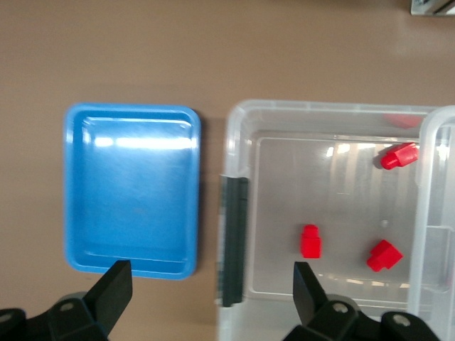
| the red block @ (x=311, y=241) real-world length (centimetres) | 6.0 |
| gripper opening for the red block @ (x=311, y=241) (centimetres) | 3.8 |
